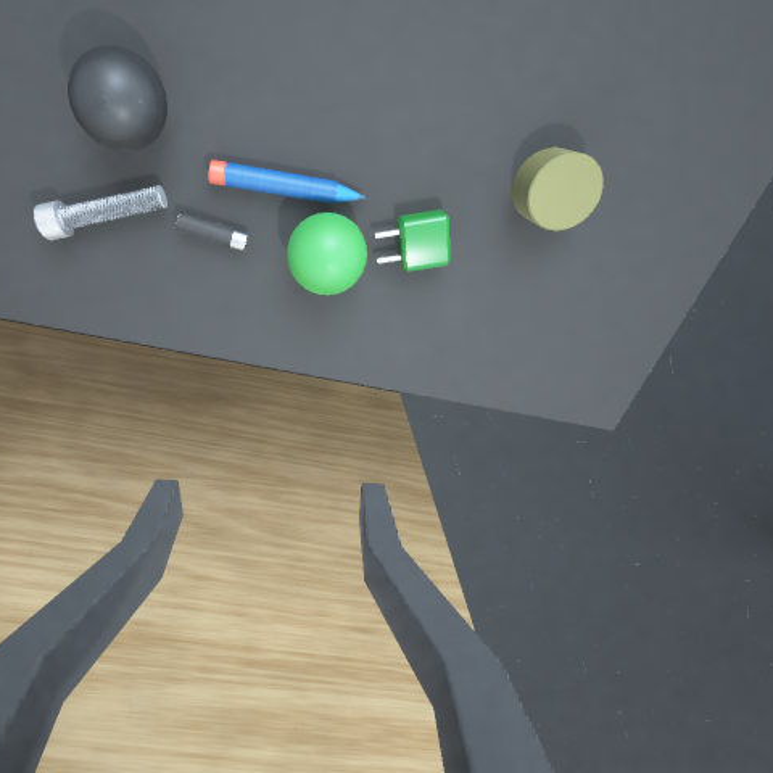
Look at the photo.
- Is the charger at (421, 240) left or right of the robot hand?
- Right, judging by the image.
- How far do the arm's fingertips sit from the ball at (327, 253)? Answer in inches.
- About 8.8in.
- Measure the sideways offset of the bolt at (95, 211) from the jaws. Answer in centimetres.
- Best guess: 14.2cm left.
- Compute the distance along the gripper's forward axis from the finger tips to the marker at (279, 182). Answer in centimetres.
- Roughly 26.2cm.
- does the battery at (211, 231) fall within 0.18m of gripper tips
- No
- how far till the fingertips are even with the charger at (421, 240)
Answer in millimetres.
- 259mm ahead.
